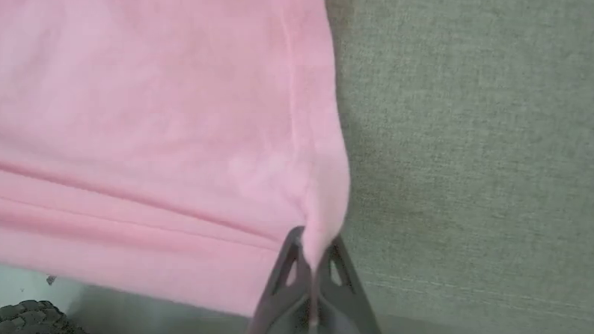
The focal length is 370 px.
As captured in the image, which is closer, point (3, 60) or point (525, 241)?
point (525, 241)

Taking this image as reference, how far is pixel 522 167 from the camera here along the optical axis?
136mm

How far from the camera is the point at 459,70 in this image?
0.459 ft

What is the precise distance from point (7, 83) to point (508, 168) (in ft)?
0.679

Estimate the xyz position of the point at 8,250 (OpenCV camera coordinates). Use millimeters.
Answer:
(-119, 34, 152)

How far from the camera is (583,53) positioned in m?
0.131

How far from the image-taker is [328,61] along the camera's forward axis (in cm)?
14.1

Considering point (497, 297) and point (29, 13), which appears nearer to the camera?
point (497, 297)

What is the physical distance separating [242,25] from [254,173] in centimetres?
5.6

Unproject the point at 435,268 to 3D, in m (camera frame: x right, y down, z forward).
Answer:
(0.056, 0.041, 0.145)

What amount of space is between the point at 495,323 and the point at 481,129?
0.077 metres

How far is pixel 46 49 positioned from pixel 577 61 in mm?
208

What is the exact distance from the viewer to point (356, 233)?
0.152m

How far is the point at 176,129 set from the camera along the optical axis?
14.5 centimetres

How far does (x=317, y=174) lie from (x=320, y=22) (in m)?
0.059

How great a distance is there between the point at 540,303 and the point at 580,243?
0.028 metres

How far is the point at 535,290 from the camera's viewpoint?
136 millimetres

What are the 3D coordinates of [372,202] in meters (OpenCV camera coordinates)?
(0.031, 0.015, 0.150)

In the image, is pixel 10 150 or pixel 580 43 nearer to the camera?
pixel 580 43

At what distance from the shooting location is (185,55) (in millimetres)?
146

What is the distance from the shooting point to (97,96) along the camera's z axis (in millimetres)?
150
